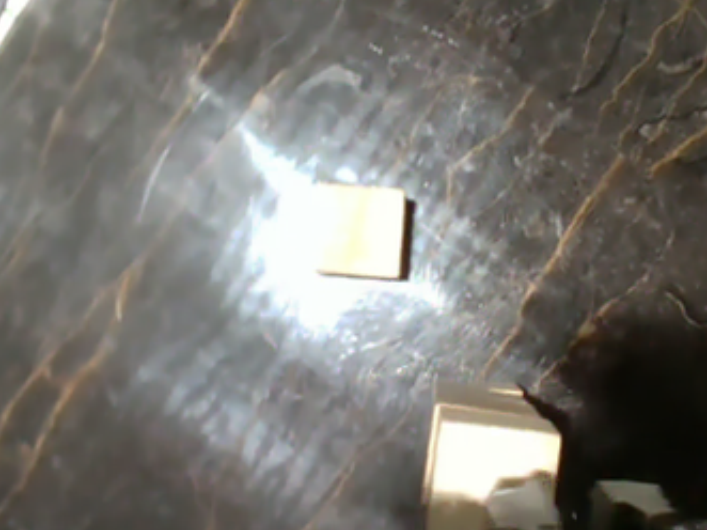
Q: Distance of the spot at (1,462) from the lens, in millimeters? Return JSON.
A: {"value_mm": 364}
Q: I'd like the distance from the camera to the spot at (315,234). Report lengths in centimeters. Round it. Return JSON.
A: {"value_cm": 33}
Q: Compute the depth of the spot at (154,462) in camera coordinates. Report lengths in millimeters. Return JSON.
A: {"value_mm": 359}
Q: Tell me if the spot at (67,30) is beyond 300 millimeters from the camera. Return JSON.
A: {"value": true}
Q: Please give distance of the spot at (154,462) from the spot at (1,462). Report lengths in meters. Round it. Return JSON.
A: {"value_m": 0.06}
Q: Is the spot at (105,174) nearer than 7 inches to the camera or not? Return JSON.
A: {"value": false}
